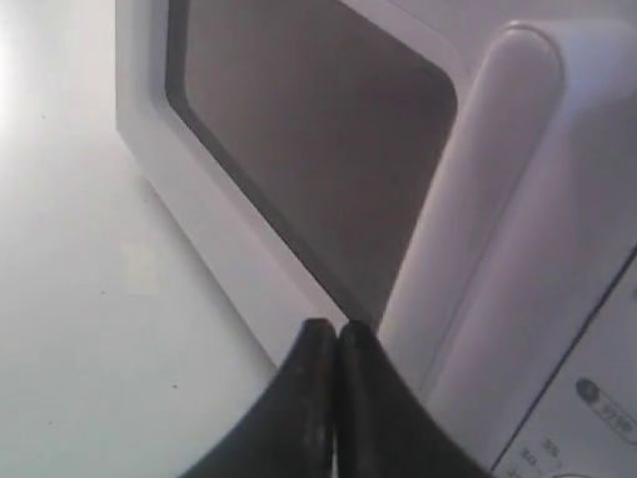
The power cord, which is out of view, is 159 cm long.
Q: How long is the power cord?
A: 159 cm
Q: Work out how far point (229, 179) is from the camera's viewpoint. Use a full sentence.
A: The distance between the camera and point (229, 179) comes out to 334mm.
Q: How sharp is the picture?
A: It is fairly soft, and the dark gripper at the bottom edge is blurry.
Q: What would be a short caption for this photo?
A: Gripper near a white microwave
Q: Distance of the handle @ (502, 180) from the lens? Use a full sentence.
A: Looking through the camera, the handle @ (502, 180) is about 130mm away.
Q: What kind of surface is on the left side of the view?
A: A plain, pale surface
